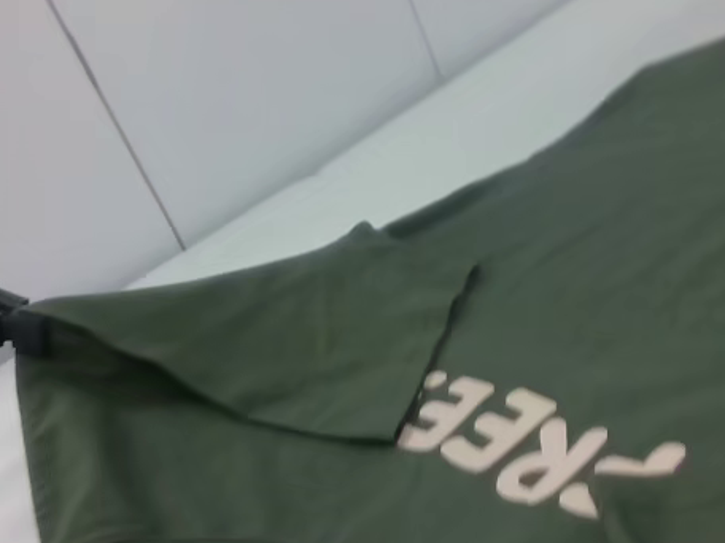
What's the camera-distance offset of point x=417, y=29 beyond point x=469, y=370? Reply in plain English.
The additional distance from the camera to point x=417, y=29, beyond point x=469, y=370, is 644 millimeters.
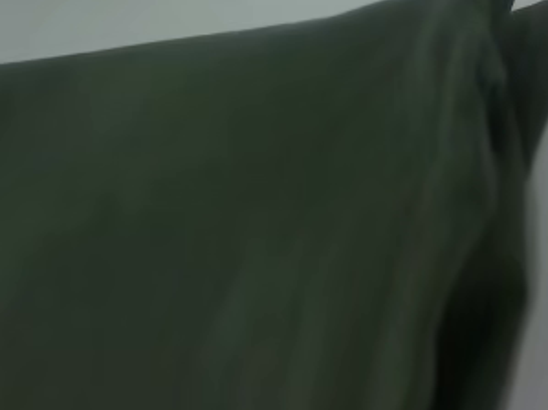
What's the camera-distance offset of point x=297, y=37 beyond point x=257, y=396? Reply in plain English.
The additional distance from the camera to point x=297, y=37, beyond point x=257, y=396, is 99 millimeters.
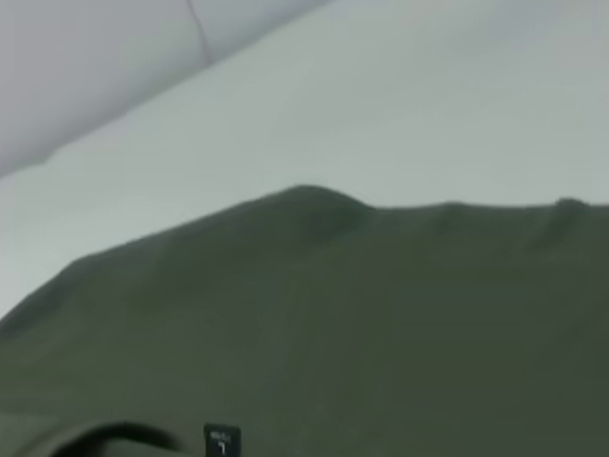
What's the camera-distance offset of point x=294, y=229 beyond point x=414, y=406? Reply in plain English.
The additional distance from the camera to point x=294, y=229, beyond point x=414, y=406, is 202 millimeters.
